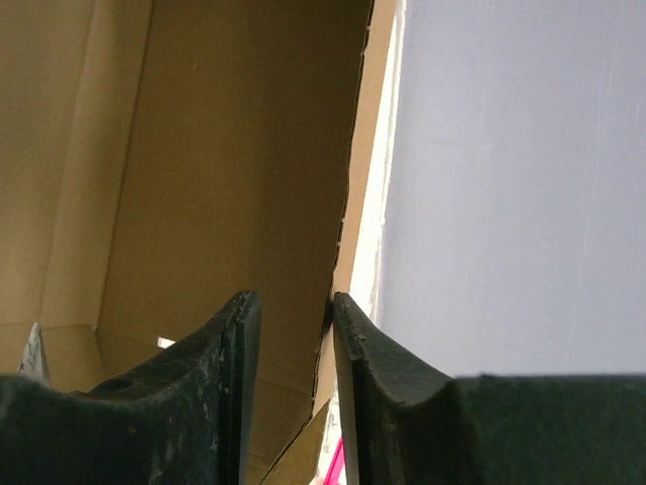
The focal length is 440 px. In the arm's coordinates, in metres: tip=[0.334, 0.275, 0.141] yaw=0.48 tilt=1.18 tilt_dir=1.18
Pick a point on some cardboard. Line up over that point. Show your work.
Cardboard: at (116, 169)
Spot straight below the gripper: (70, 258)
Gap right in the image ≈ 0.030 m
Gap up in the image ≈ 0.040 m
Image right, in the arm's axes = (cos(yaw), sin(yaw)) = (cos(0.48), sin(0.48)) = (0.887, 0.462)
Image up, in the arm's axes = (-sin(yaw), cos(yaw)) = (-0.462, 0.887)
Move = gap right × image right + gap up × image up = 0.030 × (0.887, 0.462) + 0.040 × (-0.462, 0.887) = (0.008, 0.049) m
New position = tip + move = (0.334, 0.275) + (0.008, 0.049) = (0.342, 0.324) m
Length of the move = √(0.008² + 0.049²) = 0.050 m
Lined up before moving (within 0.02 m)? 0.050 ≥ 0.02, so no
